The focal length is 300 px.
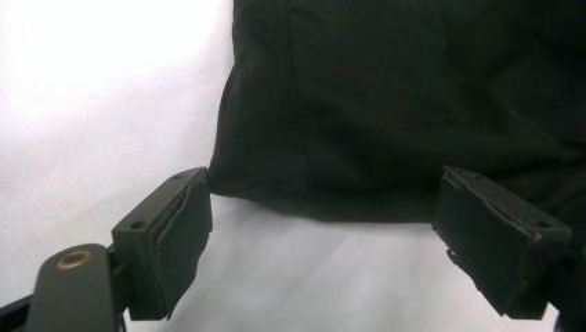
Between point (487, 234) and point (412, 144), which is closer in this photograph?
point (487, 234)

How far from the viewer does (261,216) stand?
0.127 metres

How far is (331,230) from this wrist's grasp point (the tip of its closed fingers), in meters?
0.026

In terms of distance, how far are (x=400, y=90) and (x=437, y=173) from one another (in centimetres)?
4.1

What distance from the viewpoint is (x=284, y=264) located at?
0.394ft

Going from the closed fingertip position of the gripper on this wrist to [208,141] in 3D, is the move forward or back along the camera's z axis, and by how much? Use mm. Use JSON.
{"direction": "forward", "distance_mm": 24}

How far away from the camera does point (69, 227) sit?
0.112m

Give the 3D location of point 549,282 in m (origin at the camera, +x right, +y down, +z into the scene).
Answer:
(0.054, 0.025, 0.063)

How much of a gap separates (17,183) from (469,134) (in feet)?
0.594

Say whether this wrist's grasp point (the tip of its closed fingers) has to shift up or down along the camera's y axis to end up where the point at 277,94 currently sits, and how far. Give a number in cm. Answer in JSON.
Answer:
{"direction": "up", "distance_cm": 3.1}

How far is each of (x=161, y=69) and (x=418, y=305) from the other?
0.160 metres

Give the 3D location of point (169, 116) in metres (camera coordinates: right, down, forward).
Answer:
(-0.058, -0.023, 0.139)

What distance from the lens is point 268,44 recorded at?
11.1 cm

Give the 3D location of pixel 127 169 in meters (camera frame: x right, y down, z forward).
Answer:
(-0.069, 0.001, 0.125)

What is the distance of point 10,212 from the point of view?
0.365 feet

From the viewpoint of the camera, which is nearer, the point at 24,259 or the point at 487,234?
the point at 487,234

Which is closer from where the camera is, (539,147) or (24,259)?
(24,259)

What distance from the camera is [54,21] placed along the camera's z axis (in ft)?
0.494

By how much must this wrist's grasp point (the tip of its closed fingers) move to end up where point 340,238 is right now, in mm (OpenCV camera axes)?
(11, 24, 15)

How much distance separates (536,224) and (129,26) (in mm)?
188

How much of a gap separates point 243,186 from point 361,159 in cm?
4.0

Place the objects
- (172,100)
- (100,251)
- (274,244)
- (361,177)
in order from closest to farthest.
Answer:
(100,251) < (361,177) < (274,244) < (172,100)

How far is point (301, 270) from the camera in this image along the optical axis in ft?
0.394

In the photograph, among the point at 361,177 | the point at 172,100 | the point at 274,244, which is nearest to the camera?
the point at 361,177

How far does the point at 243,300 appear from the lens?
112mm

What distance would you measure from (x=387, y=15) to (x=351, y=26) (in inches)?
1.26

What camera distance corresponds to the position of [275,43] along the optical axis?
110 mm
